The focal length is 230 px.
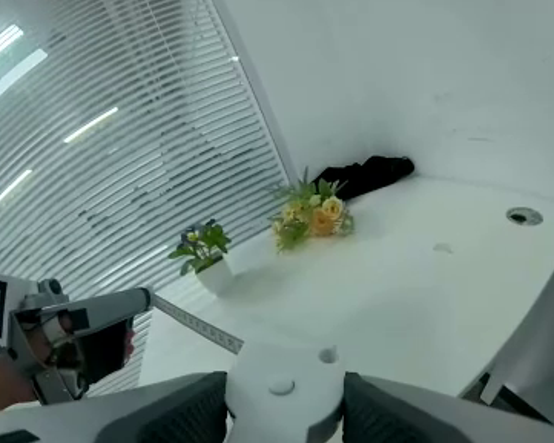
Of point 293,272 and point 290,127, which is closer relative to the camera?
point 293,272

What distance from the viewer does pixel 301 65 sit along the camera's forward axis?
0.622m

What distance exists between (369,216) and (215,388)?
498mm

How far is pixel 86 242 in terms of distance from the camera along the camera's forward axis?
54.1 cm

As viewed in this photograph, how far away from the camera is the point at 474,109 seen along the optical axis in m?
0.381

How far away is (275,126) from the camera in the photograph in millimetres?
640

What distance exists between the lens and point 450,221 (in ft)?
1.207

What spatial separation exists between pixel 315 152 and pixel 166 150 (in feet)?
1.377

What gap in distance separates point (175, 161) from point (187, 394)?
0.640 m

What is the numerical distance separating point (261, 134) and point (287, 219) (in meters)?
0.334

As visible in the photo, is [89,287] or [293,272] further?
[89,287]

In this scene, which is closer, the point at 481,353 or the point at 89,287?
the point at 481,353

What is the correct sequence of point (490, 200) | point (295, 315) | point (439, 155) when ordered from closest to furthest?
point (295, 315)
point (490, 200)
point (439, 155)

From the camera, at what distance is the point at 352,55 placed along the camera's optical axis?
0.609 m

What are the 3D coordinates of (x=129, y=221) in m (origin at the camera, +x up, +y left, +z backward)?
(0.010, 0.402, -0.583)

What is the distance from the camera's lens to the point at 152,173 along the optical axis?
1.942 feet

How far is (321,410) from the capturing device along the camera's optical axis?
71 millimetres

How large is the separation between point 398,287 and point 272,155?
1.771ft

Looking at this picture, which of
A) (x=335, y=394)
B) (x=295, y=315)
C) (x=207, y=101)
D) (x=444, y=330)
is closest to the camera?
(x=335, y=394)

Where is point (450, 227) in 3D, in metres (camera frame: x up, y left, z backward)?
(-0.002, -0.306, -0.353)

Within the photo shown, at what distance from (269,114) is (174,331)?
23.01 inches

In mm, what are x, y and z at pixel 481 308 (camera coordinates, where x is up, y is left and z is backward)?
(-92, -235, -199)

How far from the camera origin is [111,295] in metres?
0.183
